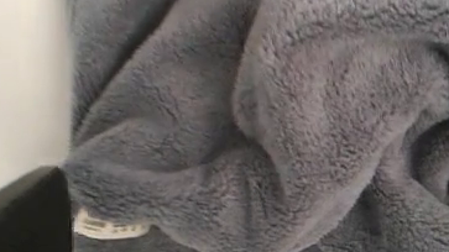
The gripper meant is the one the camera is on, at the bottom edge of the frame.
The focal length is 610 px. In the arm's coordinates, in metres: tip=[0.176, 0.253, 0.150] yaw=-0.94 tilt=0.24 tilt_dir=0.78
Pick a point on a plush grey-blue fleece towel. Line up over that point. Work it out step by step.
Plush grey-blue fleece towel: at (351, 11)
Spot straight below the gripper: (284, 154)
Offset right in the picture ~ 0.019 m
Offset up in the picture ~ 0.045 m
Picture right, in the arm's axes = (cos(yaw), sin(yaw)) = (cos(-0.94), sin(-0.94)) = (0.590, -0.808)
Picture up, in the arm's axes = (-sin(yaw), cos(yaw)) = (0.808, 0.590)
Move = offset right * picture right + offset up * picture up = 0.019 * (0.590, -0.808) + 0.045 * (0.808, 0.590) = (0.048, 0.011) m
New position = tip + move = (0.176, 0.253) + (0.048, 0.011) = (0.224, 0.264) m
Length of the move = sqrt(0.048**2 + 0.011**2) = 0.049 m
Already lined up (within 0.02 m)? 0.049 >= 0.02, so no
